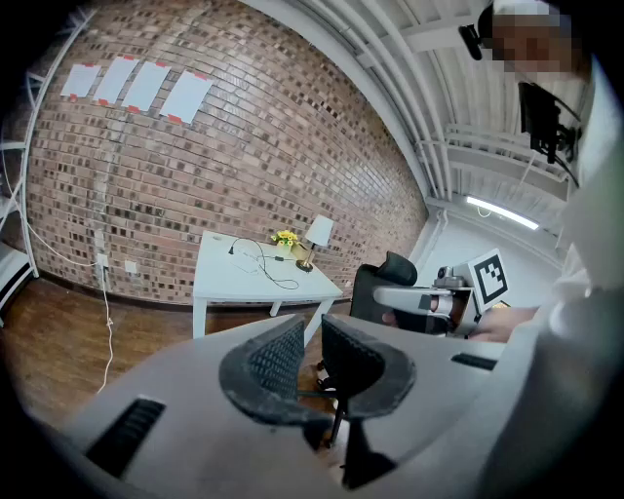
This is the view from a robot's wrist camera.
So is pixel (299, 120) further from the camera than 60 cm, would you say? Yes.
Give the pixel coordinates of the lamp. (316, 235)
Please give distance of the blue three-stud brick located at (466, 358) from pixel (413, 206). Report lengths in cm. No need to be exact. I can't find the blue three-stud brick in this picture.
